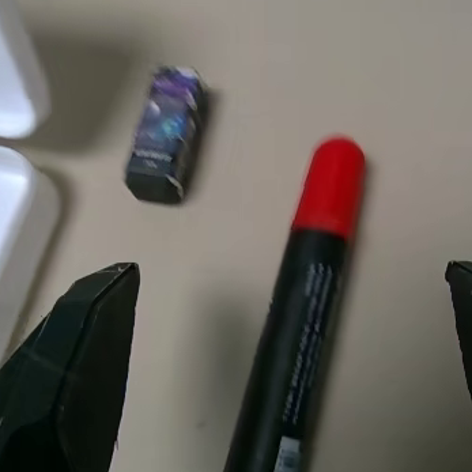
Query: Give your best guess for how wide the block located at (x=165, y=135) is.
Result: 0.021 metres
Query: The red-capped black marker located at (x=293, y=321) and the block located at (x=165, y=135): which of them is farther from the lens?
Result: the block
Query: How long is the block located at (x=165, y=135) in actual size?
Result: 0.045 metres
